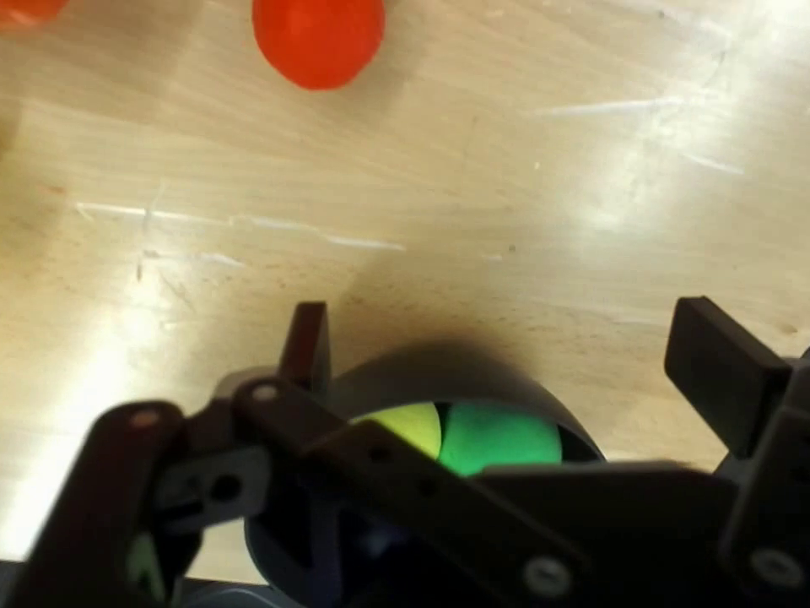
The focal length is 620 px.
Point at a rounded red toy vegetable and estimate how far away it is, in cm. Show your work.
Position in the image: (319, 35)
Edge pixels: (258, 44), (379, 44)
Span in pixels = 379 − 258 = 121 px
Physical span ≈ 3.7 cm
Depth = focal length × physical span ÷ span in pixels = 620 × 3.7 ÷ 121 = 19.0 cm
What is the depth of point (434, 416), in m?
0.289
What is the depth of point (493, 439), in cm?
28.7
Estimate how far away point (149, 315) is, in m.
0.289
